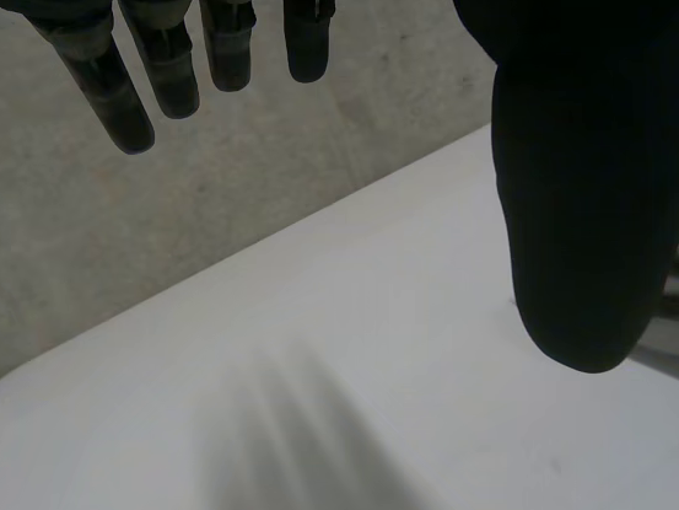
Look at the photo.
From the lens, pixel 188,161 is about 61.4 cm away.
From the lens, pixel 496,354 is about 28.7 cm away.
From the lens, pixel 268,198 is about 66.4 cm away.
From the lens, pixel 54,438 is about 39.1 cm away.
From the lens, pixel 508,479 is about 21.2 cm away.
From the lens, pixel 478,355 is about 29.1 cm away.
